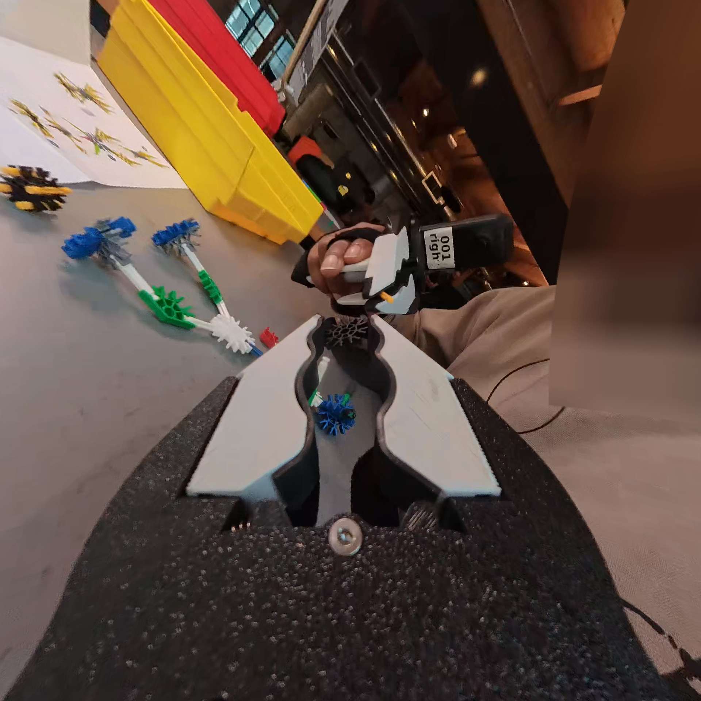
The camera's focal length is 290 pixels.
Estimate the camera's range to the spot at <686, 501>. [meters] About 0.188m.
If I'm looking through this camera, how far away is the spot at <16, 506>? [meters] About 0.095m.
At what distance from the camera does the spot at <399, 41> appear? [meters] About 4.454m.
